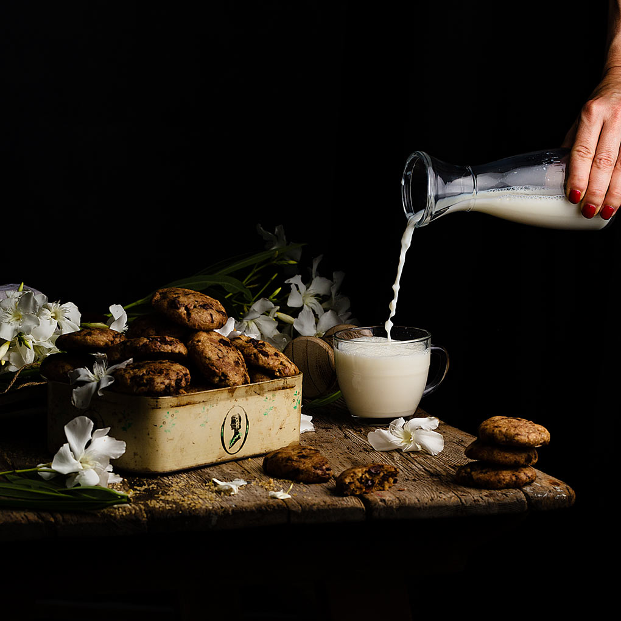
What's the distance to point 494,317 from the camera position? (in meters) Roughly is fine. 1.37
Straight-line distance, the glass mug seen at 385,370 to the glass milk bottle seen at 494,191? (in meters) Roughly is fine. 0.20
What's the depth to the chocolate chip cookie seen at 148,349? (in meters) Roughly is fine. 1.02
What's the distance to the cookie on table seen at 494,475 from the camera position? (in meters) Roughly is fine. 0.97
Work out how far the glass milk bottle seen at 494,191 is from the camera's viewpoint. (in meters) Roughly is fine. 1.12
